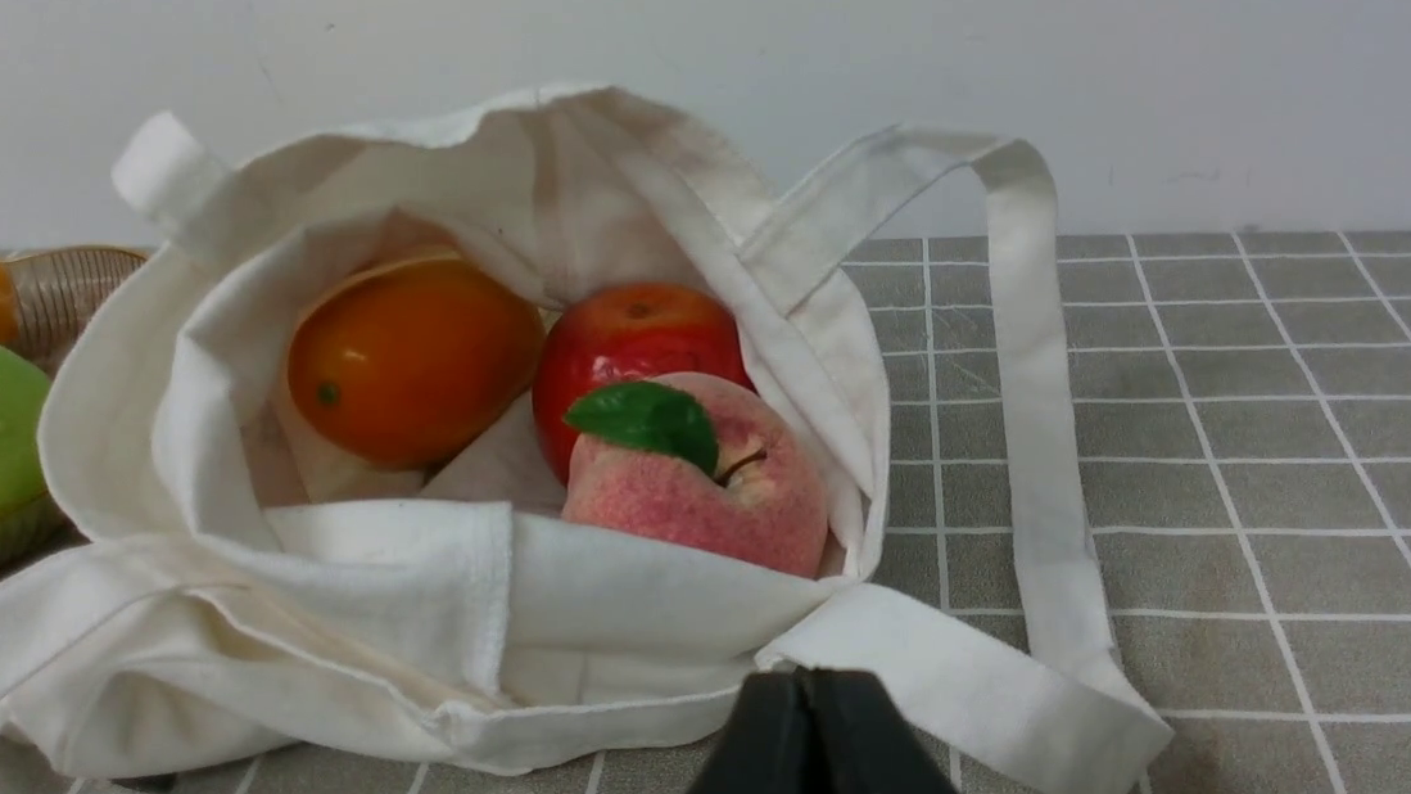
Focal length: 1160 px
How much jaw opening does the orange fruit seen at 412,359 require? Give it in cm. 6.6cm
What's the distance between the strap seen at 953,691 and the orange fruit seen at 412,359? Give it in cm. 18.1cm
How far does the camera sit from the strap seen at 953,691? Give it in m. 0.238m
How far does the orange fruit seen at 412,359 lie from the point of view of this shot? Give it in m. 0.327m
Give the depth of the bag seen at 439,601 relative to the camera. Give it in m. 0.247m
